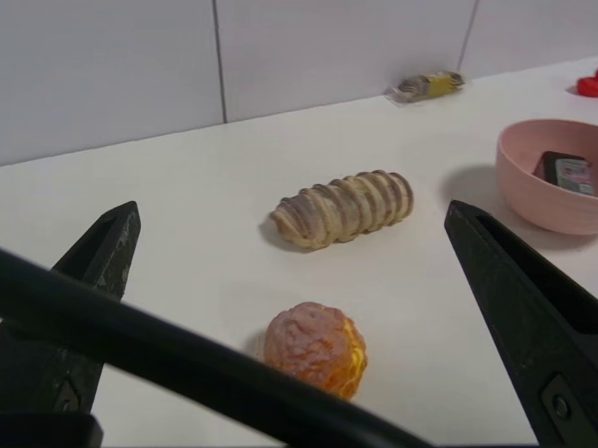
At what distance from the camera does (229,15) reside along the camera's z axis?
52.1 centimetres

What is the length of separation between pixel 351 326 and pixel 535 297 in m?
0.221

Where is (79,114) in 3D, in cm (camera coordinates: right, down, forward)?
(-28.9, -14.4, 52.6)

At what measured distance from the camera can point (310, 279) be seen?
388 mm

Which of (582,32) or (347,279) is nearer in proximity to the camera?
(347,279)

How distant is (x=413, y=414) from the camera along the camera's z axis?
0.980 feet

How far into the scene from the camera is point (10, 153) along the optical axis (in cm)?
51.9

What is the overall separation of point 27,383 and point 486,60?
2.660ft

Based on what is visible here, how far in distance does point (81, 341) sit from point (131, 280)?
0.358 metres

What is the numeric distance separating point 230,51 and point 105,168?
22.7cm

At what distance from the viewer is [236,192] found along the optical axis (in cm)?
48.5

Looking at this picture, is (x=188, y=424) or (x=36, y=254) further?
(x=36, y=254)

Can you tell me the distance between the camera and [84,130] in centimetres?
54.0

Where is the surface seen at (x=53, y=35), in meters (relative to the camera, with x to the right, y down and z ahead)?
(-0.284, -0.219, 0.457)

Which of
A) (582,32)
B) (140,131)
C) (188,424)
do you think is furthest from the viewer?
(582,32)

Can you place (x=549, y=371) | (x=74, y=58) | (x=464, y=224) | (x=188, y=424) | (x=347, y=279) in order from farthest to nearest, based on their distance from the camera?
(x=74, y=58) > (x=347, y=279) > (x=188, y=424) > (x=464, y=224) > (x=549, y=371)

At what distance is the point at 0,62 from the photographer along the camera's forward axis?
1.483ft

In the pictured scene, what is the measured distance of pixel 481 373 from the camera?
324 mm

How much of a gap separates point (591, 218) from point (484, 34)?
1.386ft

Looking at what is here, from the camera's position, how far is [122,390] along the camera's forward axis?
30.1 cm

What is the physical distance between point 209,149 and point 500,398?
1.396 feet

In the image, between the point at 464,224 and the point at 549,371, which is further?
the point at 464,224

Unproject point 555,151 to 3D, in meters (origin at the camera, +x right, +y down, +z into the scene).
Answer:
(0.279, -0.080, 0.486)
